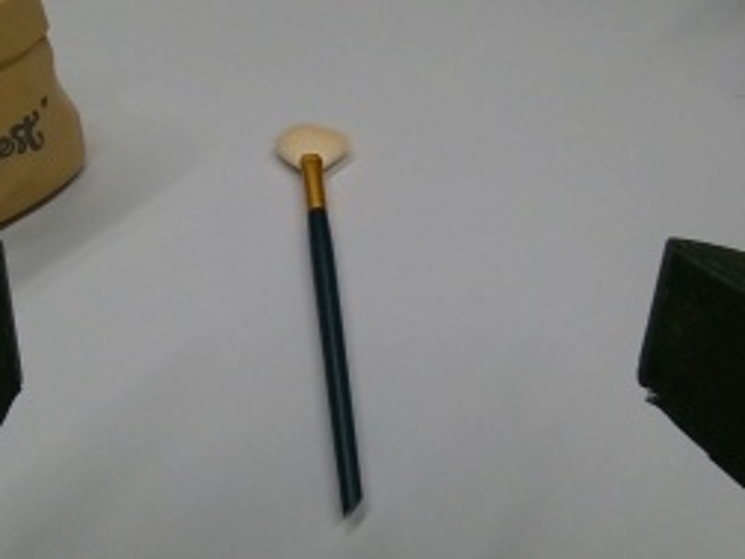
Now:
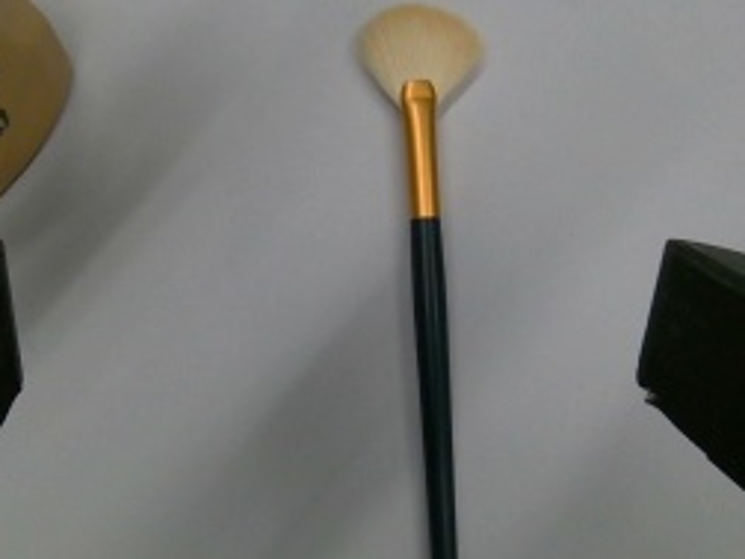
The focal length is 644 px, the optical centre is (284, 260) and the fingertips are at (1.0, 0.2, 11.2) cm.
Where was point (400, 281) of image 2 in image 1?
[303, 278]
